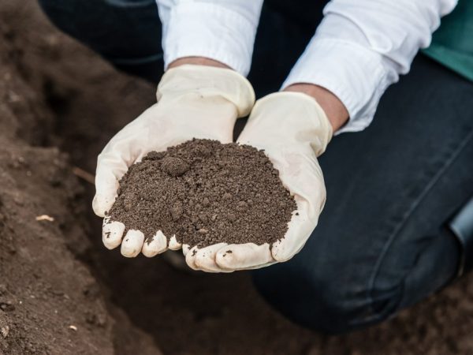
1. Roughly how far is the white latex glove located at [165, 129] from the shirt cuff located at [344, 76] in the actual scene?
17.3 cm
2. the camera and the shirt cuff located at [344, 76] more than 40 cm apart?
Yes
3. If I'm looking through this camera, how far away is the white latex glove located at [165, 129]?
75.9 cm
